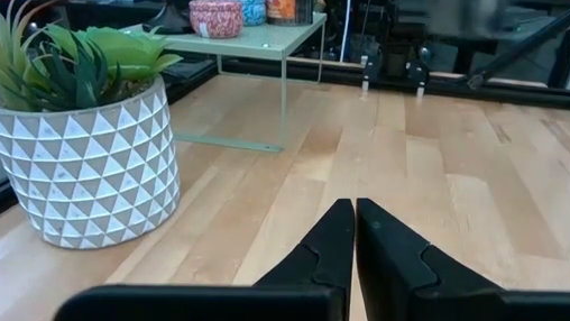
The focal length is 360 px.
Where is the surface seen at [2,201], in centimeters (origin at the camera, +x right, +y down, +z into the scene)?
(-26.5, 3.8, 36.7)

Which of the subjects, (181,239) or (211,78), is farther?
(211,78)

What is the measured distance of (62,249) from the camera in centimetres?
31.7

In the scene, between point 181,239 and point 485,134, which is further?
point 485,134

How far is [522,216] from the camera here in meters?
0.353

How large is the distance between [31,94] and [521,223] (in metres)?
0.432

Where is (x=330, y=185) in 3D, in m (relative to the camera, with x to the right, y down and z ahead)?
(0.051, 0.028, 0.402)

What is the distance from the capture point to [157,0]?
2.111 meters

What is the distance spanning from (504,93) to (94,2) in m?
2.118

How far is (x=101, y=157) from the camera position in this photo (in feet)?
0.921

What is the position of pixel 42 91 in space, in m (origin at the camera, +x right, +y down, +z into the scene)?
(-0.173, -0.050, 0.273)

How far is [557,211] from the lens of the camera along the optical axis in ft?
1.178

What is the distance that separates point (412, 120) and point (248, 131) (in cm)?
26.0

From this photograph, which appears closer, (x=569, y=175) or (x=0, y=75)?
(x=0, y=75)

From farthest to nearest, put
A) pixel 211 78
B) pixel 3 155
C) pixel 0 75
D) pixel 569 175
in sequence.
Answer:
pixel 211 78 → pixel 569 175 → pixel 3 155 → pixel 0 75

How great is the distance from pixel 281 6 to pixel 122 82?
31.9 centimetres

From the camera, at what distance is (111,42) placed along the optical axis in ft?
0.911

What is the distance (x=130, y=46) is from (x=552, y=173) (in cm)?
48.6

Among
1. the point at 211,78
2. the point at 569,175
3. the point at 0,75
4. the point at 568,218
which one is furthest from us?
the point at 211,78

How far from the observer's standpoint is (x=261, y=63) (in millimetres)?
780

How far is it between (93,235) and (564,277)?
0.388 metres

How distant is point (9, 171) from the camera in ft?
0.947

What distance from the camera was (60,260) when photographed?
1.006 ft
